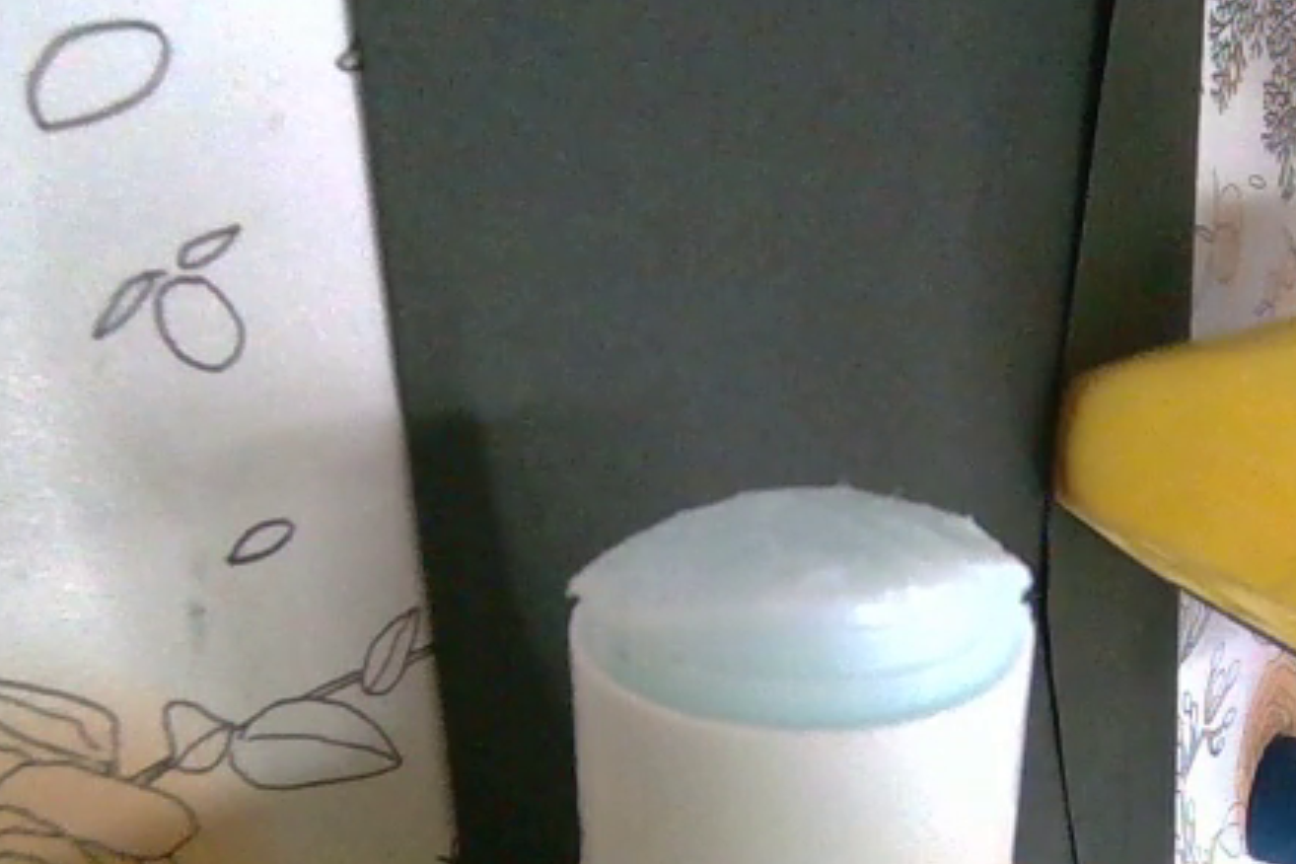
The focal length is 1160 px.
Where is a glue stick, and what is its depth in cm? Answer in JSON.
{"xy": [803, 658], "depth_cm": 5.0}
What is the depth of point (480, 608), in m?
0.08
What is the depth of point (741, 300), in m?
0.10
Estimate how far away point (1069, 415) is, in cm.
13.3
